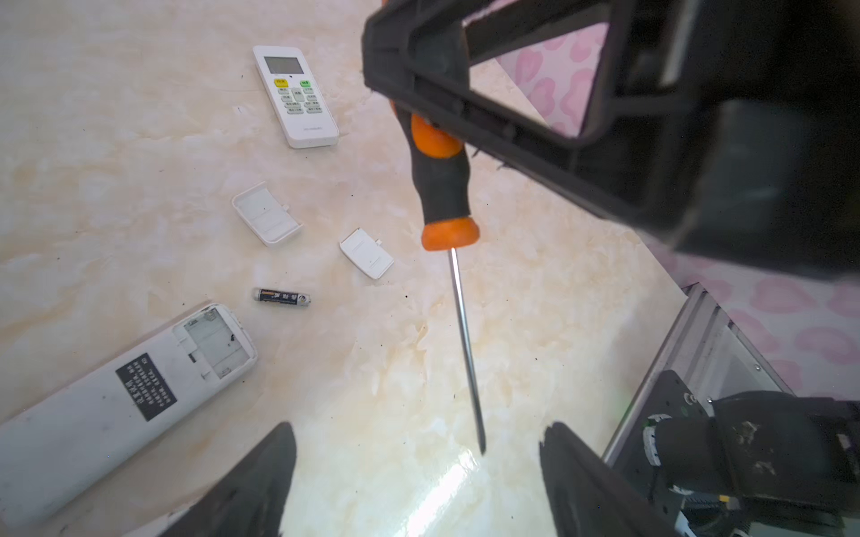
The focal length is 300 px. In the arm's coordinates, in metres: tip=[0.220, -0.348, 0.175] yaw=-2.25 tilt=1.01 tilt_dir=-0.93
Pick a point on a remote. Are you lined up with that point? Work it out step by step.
Remote: at (294, 92)
Where the gripper would land if it went straight down: (337, 443)
Offset right in the image ~ -0.088 m
Offset up in the image ~ 0.316 m
Image right, in the arm's axes = (cos(yaw), sin(yaw)) = (cos(-2.25), sin(-2.25)) = (-0.628, -0.778)
Image up, in the arm's axes = (-sin(yaw), cos(yaw)) = (0.778, -0.628)
Move = offset right * image right + offset up * image up = -0.088 * (-0.628, -0.778) + 0.316 * (0.778, -0.628) = (0.301, -0.130) m
Goal = tip + move = (0.220, -0.348) + (0.301, -0.130) = (0.521, -0.478) m
Length of the move = sqrt(0.301**2 + (-0.130)**2) = 0.328 m
Lined up (within 0.02 m)? 0.328 >= 0.02, so no
